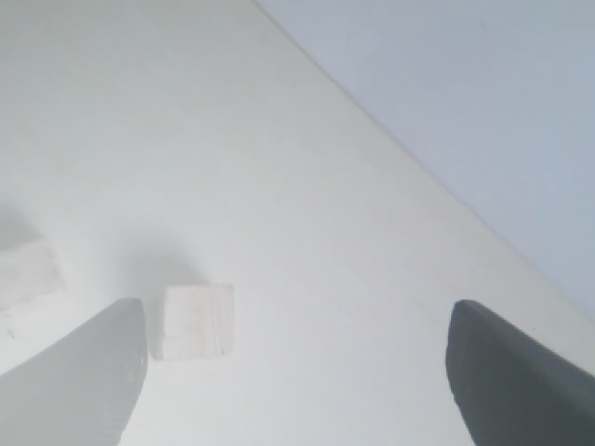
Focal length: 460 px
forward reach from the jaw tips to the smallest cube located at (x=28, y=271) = 171mm
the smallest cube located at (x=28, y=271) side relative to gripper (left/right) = left
